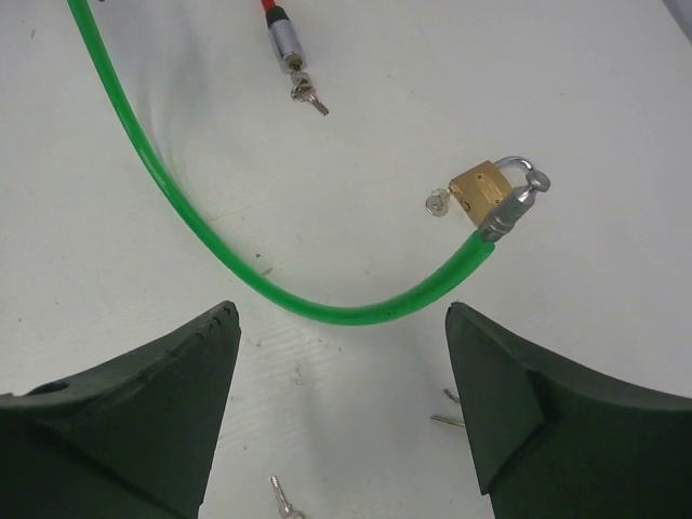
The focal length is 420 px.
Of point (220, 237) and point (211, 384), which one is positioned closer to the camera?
point (211, 384)

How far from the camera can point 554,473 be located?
0.251 ft

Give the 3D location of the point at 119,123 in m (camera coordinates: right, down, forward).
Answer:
(-0.206, -0.125, 0.376)

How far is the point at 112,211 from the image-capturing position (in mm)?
353

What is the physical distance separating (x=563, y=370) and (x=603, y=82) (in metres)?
0.42

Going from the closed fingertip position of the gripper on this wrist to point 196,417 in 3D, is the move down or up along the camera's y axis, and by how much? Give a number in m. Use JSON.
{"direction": "down", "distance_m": 0.023}

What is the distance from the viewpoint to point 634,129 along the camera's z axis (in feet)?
1.27

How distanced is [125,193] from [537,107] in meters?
0.38

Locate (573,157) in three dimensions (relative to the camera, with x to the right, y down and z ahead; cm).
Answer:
(20.5, -9.5, 37.8)

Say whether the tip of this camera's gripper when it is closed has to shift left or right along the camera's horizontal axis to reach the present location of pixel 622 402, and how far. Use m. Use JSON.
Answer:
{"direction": "right", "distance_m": 0.044}

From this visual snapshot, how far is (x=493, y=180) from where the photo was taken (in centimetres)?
35.1

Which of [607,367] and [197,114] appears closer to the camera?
[607,367]

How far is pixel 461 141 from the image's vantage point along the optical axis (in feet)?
1.25

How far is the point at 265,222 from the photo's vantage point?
0.35 meters

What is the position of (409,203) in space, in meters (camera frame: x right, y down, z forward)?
(0.053, -0.050, 0.362)

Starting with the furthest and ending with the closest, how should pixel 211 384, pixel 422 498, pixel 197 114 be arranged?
pixel 197 114 > pixel 422 498 > pixel 211 384

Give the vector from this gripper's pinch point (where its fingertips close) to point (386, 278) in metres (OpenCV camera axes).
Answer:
(0.033, -0.005, 0.194)

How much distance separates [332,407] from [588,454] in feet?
0.87

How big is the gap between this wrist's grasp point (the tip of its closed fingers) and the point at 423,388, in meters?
0.20

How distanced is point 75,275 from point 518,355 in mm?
354

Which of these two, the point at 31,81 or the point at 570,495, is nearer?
the point at 570,495

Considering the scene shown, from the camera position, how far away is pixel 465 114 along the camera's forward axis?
0.39 meters

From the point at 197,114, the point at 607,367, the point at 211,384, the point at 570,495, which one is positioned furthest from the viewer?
the point at 197,114

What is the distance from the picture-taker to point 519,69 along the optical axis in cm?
40.3

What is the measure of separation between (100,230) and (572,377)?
368 mm

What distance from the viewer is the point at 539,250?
1.157 feet

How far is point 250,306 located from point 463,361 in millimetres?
229
